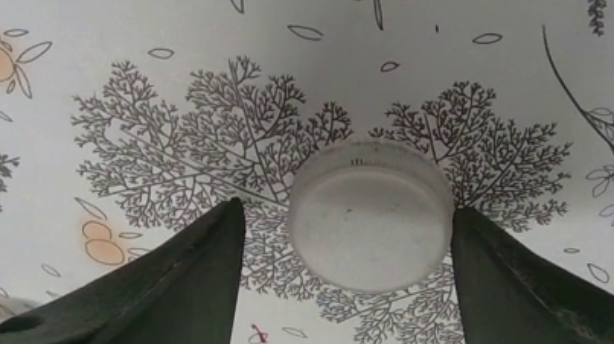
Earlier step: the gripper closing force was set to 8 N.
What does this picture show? A round, whitish, lid-like object sits between two dark gripper fingers on a pale surface printed with plant drawings.
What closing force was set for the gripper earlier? The closing force was set to 8 N.
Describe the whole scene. The camera looks at a pale surface decorated with dark branching plants, small leaf outlines and a few orange patches. A plain whitish round object is near the middle, with a dark gripper finger on either side of it. The lighting is soft and somewhat dim.
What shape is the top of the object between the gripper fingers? Its top is round.
